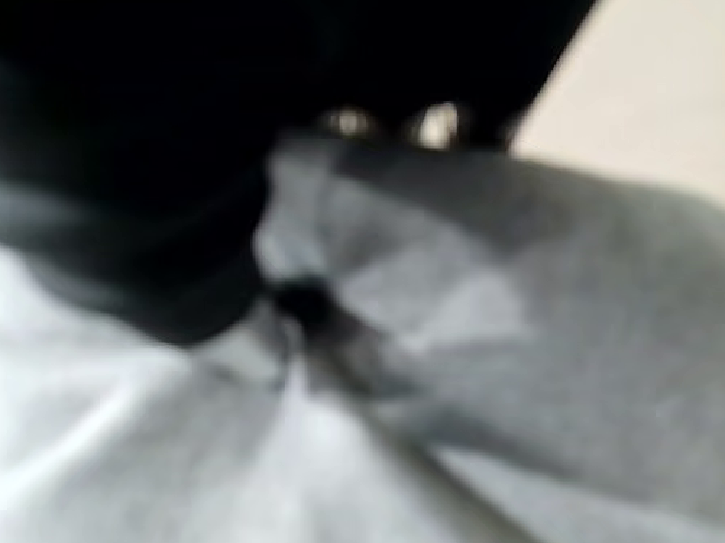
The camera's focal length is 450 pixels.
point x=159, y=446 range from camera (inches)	3.8
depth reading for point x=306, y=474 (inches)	3.6
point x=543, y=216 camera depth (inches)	3.8
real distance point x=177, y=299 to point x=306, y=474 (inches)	1.9
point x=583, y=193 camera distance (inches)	3.8
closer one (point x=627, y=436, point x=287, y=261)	point x=627, y=436
